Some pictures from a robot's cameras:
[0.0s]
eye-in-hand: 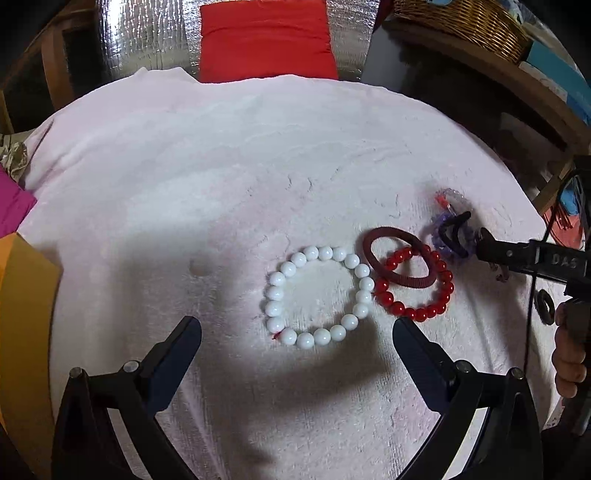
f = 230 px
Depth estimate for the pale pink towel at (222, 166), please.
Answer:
19.3 centimeters
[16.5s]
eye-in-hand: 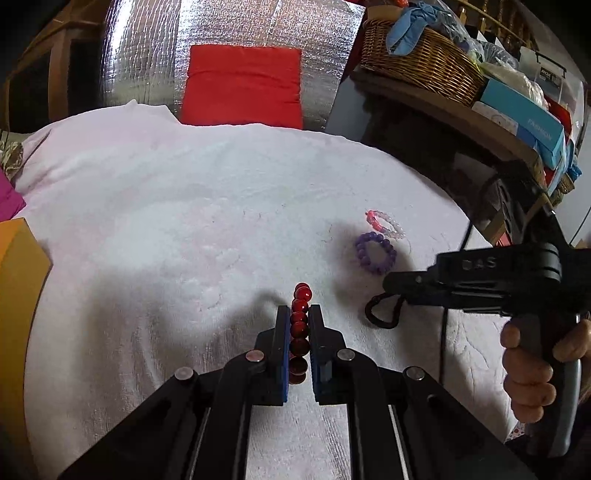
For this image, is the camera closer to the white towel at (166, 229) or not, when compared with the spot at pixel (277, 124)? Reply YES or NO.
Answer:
YES
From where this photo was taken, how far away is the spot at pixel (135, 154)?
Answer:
31.8 centimeters
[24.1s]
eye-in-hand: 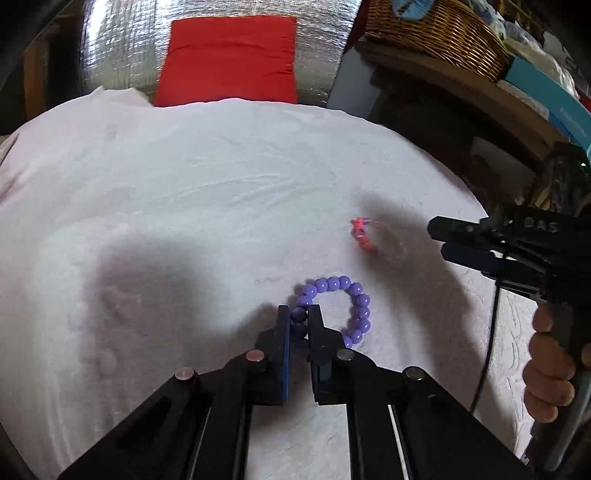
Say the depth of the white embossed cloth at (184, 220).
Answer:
16.6 centimeters
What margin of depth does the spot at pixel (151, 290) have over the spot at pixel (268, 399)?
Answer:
6.4 centimeters
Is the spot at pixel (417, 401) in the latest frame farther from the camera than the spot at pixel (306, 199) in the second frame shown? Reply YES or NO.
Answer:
NO
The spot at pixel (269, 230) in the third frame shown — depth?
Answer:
17.7 centimeters
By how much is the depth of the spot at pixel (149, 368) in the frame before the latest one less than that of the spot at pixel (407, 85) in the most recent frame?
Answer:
53.8 centimeters
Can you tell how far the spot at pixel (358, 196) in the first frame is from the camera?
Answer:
18.3 centimeters
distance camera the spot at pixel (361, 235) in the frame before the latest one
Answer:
25.6 centimeters
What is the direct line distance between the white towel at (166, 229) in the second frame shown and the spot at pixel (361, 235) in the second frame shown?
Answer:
21.4 centimeters
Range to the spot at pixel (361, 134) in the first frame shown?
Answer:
25.1 centimeters
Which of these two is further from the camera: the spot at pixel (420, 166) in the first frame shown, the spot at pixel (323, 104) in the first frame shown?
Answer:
The spot at pixel (323, 104) in the first frame shown
